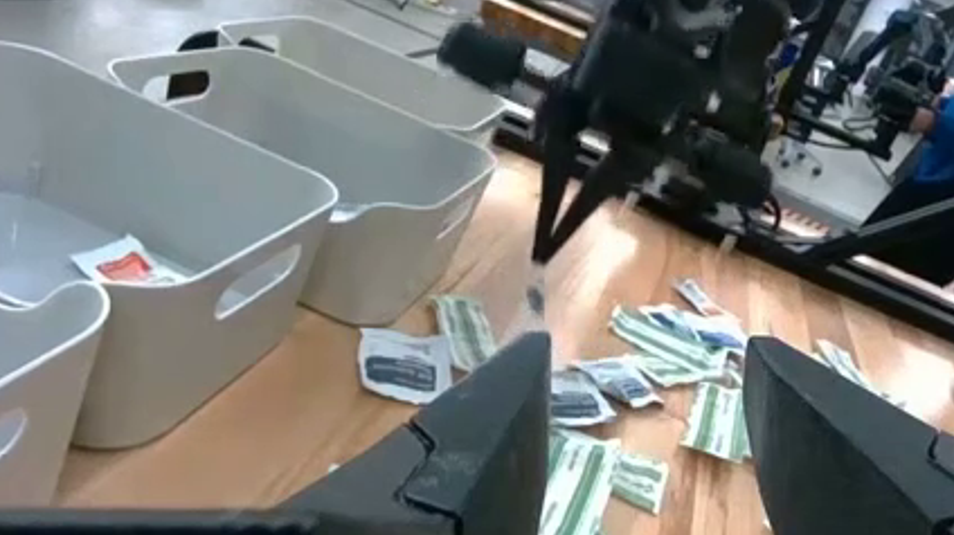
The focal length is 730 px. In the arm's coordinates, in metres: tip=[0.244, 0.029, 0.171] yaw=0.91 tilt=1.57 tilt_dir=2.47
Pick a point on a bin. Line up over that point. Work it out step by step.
Bin: pixel (28, 165)
Going straight down, the gripper lands: below the picture
Error right in the picture: about -0.279 m
Error up in the picture: about 0.286 m
Picture right, in the arm's axes = (cos(yaw), sin(yaw)) = (cos(0.91), sin(0.91)) = (0.614, 0.790)
Picture up, in the arm's axes = (-sin(yaw), cos(yaw)) = (-0.790, 0.614)
Move = error right * picture right + error up * picture up = -0.279 * (0.614, 0.790) + 0.286 * (-0.790, 0.614) = (-0.397, -0.045) m
Target = tip + move = (0.244, 0.029) + (-0.397, -0.045) = (-0.153, -0.016) m
Distance to move = sqrt((-0.397)^2 + (-0.045)^2) = 0.400 m
Lined up before moving (within 0.02 m)? 0.400 >= 0.02, so no
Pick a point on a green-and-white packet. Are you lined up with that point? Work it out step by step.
Green-and-white packet: pixel (583, 457)
Going straight down, the gripper lands: below the picture
Error right in the picture: about 0.047 m
Error up in the picture: about 0.210 m
Picture right, in the arm's axes = (cos(yaw), sin(yaw)) = (cos(0.91), sin(0.91)) = (0.614, 0.790)
Picture up, in the arm's axes = (-sin(yaw), cos(yaw)) = (-0.790, 0.614)
Move = error right * picture right + error up * picture up = 0.047 * (0.614, 0.790) + 0.210 * (-0.790, 0.614) = (-0.137, 0.166) m
Target = tip + move = (0.244, 0.029) + (-0.137, 0.166) = (0.107, 0.195) m
Distance to move = sqrt((-0.137)^2 + 0.166^2) = 0.215 m
Lined up (within 0.02 m)? 0.215 >= 0.02, so no
